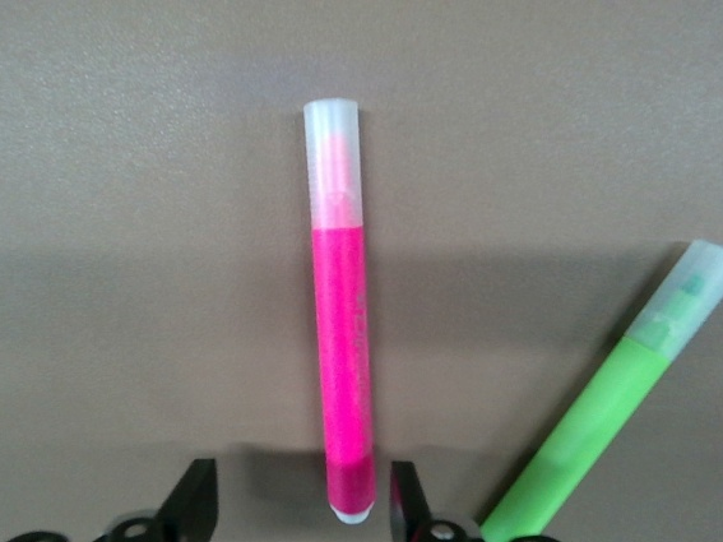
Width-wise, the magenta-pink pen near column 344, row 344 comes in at 1.5 centimetres.
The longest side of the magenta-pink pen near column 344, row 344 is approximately 13.0 centimetres.
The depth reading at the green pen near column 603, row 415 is 15.3 centimetres.
